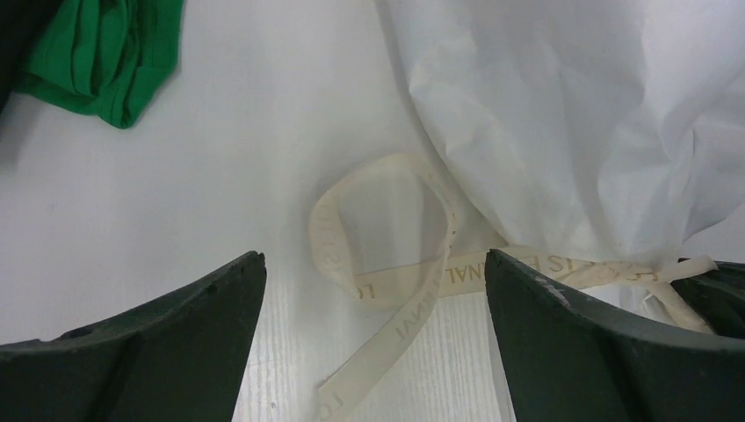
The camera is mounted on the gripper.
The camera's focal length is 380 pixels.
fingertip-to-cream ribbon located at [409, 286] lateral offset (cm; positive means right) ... +2.2
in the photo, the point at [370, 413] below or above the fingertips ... below
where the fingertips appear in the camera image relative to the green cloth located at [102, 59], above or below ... below
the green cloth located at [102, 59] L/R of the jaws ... left
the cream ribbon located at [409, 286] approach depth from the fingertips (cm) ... 3.6
